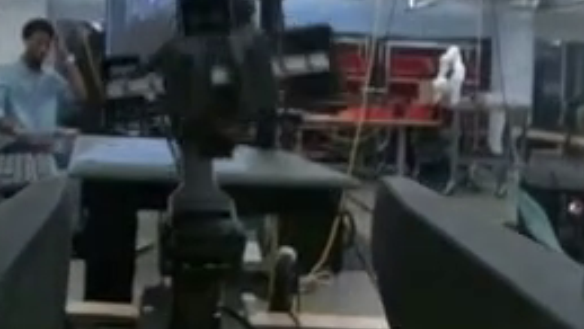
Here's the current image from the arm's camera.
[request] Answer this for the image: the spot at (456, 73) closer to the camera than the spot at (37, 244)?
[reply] no
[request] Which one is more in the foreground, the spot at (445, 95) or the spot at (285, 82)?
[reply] spot at (285, 82)
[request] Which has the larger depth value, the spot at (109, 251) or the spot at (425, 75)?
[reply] spot at (425, 75)
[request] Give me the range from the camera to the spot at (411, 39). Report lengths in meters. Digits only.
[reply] 4.98
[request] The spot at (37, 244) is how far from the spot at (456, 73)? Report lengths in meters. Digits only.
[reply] 5.08
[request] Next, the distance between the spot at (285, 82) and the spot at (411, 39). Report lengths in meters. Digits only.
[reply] 4.54
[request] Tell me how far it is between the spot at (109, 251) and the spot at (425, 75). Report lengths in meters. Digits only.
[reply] 4.06
